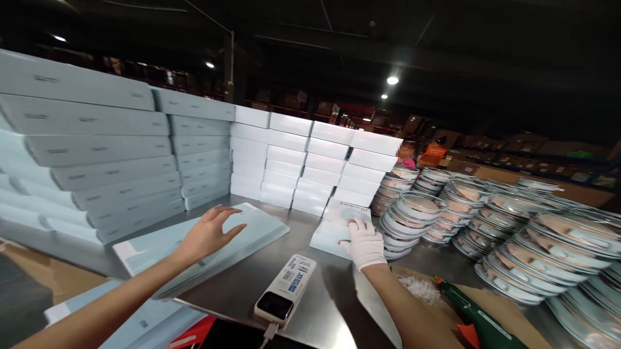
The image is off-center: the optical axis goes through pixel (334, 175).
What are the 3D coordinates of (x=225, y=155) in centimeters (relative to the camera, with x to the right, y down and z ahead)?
(-40.6, -9.9, 57.6)

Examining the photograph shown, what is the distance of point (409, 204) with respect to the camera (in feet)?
1.478

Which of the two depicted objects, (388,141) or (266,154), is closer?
(388,141)

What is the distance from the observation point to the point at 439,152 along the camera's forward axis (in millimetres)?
3485

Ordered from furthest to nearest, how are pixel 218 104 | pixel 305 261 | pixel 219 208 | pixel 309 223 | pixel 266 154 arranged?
pixel 309 223, pixel 266 154, pixel 218 104, pixel 305 261, pixel 219 208

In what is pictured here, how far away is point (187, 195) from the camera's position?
0.512 m

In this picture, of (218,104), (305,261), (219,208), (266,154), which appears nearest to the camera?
(219,208)

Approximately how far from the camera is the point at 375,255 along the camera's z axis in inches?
13.47

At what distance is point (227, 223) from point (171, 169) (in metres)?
0.253

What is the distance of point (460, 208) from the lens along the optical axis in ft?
1.792

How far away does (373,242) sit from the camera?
0.364 m

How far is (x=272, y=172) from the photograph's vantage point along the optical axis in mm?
602

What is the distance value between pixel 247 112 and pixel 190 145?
0.708ft

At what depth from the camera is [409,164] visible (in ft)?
4.949

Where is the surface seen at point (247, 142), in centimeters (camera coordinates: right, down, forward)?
(-31.5, -16.2, 56.7)

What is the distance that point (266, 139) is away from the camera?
547 millimetres

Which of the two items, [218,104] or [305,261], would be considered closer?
[305,261]

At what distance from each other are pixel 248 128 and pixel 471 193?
831mm

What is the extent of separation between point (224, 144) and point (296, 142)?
0.925ft

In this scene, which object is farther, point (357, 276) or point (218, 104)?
point (218, 104)

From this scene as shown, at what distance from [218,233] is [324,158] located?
1.241ft

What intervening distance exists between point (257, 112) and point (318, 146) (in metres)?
0.242

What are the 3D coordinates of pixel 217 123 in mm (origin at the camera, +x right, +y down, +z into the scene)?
(-361, -219, 481)
